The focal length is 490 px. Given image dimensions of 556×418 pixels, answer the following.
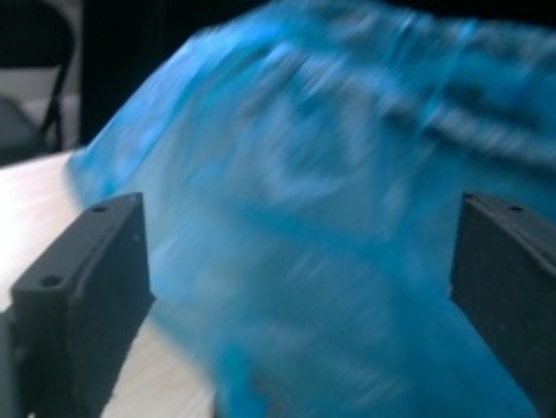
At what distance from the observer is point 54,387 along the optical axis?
74 millimetres

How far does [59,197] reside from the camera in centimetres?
53.0

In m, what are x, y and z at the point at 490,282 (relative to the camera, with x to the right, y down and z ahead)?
(0.042, 0.015, 0.100)

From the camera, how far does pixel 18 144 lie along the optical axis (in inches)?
41.64

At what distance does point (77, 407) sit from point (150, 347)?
1.066ft

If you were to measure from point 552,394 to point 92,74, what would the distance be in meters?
1.61

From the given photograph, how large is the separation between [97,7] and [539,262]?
1.54 meters

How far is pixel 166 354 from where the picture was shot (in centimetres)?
38.1

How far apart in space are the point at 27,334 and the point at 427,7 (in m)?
1.33

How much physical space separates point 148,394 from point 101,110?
1401 mm

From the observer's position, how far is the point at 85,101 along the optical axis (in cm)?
153.0

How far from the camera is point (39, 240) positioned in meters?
0.46

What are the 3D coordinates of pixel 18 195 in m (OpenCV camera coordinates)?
(-0.285, -0.015, 0.515)

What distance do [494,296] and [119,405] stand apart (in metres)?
0.30

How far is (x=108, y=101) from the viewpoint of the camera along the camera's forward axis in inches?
61.70

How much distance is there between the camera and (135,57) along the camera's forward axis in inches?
60.04

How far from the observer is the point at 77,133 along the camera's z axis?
63.71 inches

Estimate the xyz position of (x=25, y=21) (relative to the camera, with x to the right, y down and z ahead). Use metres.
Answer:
(-0.480, -0.357, 0.879)
